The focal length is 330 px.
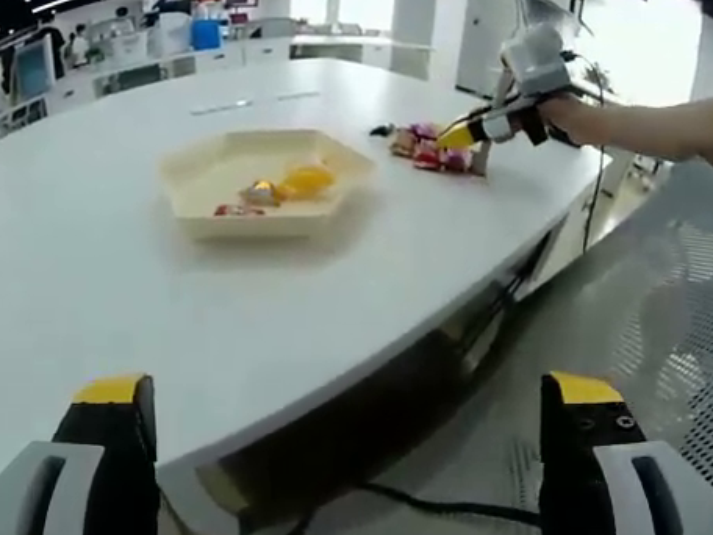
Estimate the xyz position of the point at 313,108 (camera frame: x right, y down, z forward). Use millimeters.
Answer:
(-80, -297, 567)

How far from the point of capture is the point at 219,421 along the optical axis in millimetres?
149

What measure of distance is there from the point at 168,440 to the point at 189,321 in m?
0.083

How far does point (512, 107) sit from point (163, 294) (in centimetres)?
37.8

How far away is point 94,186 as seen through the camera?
0.312 m

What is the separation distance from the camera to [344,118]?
530 mm

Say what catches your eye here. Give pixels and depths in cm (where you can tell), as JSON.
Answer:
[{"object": "yellow packet", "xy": [307, 180], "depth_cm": 29.9}, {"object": "grey mesh chair", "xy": [709, 312]}, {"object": "beige hexagonal tray", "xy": [196, 166], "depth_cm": 31.9}]

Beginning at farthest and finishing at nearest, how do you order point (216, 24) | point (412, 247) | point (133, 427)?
point (216, 24)
point (412, 247)
point (133, 427)

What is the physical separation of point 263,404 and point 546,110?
38.0cm

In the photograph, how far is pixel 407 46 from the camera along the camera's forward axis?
10.171 ft

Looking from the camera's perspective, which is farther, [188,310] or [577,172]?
[577,172]

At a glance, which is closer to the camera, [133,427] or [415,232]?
[133,427]

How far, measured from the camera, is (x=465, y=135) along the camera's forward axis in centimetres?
34.9

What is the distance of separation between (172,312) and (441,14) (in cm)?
478.6

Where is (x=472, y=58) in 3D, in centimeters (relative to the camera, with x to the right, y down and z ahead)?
(190.9, -327.9, 428.0)

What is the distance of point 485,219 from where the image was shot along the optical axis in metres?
0.314

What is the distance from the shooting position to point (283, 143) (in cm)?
37.3

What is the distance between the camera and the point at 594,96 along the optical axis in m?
0.569
